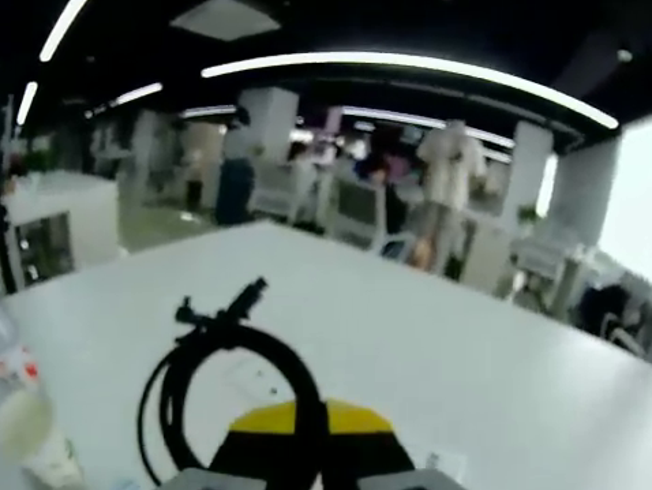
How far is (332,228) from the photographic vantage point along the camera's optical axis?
84.64 inches

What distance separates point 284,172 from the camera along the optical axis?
2710 mm

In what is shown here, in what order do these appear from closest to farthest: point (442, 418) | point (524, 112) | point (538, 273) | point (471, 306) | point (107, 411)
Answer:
1. point (107, 411)
2. point (442, 418)
3. point (471, 306)
4. point (538, 273)
5. point (524, 112)

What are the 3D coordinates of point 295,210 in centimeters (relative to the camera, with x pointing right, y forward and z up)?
(-28.1, 267.4, 31.9)

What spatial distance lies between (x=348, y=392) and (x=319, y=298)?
234 mm

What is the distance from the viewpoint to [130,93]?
12.004 ft

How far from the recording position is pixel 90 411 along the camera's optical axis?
189 mm

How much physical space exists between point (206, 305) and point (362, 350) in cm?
25.8

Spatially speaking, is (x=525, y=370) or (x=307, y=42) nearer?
(x=525, y=370)

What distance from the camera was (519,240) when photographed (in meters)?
2.330

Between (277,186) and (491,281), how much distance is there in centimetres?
229.7

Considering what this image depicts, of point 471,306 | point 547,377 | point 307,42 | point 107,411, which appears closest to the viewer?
point 107,411

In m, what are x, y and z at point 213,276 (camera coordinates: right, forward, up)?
(-0.223, 0.542, -0.060)

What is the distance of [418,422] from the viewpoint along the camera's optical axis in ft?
0.906

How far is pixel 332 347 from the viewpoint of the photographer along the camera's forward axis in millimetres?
395

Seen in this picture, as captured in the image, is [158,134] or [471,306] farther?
[158,134]

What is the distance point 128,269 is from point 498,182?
5526 mm

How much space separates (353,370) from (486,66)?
4.107m

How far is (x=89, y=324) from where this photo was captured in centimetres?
31.6

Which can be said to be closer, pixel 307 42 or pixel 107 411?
pixel 107 411

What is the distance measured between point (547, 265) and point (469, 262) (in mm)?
836

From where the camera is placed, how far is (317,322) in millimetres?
451

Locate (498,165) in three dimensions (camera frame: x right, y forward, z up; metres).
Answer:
(3.151, 4.505, 1.517)
